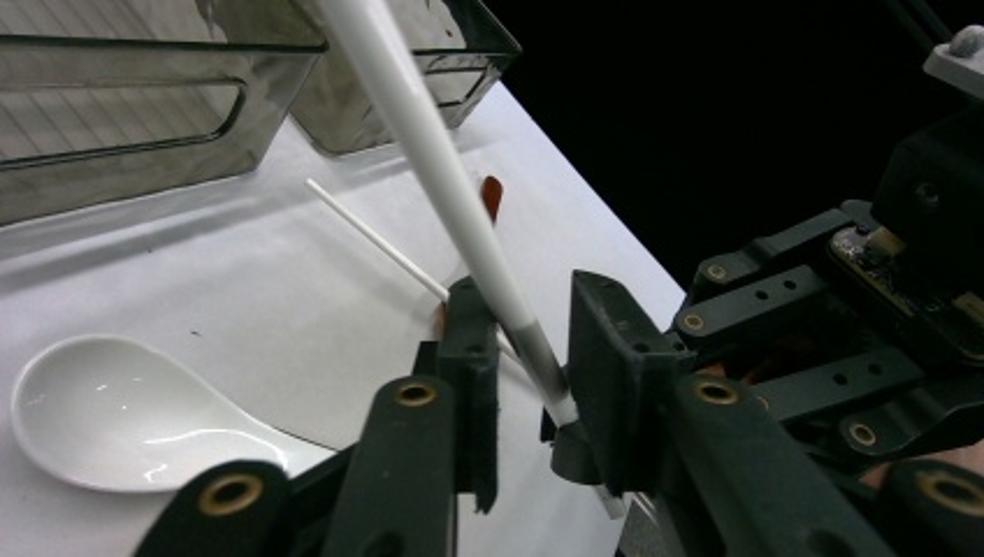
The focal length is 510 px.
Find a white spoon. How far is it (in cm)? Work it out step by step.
Position in the image: (124, 425)
Edge pixels: (143, 490), (194, 375)
Size in pixels = sqrt((194 - 143)^2 + (490 - 375)^2) = 126 px
Physical size: about 3.6 cm
Depth = focal length * physical size / size in pixels = 510 * 3.6 / 126 = 14.6 cm
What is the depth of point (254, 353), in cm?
19.4
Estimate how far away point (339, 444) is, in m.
0.20
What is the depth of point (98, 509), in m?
0.14
